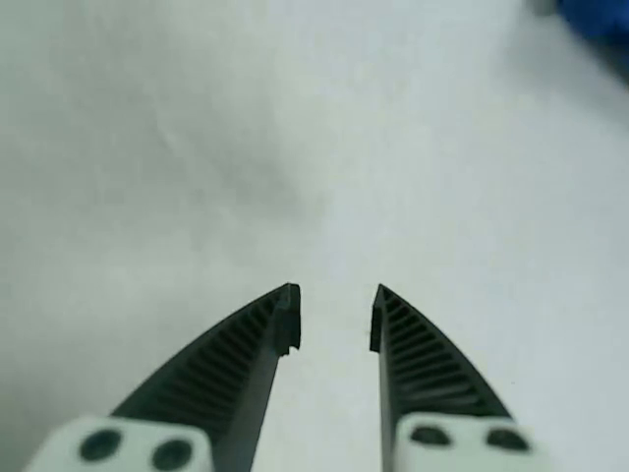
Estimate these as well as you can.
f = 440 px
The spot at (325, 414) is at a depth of 17.5 cm.
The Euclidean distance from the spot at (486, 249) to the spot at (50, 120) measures 16.8 cm.
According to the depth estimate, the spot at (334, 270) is 17.1 cm from the camera.
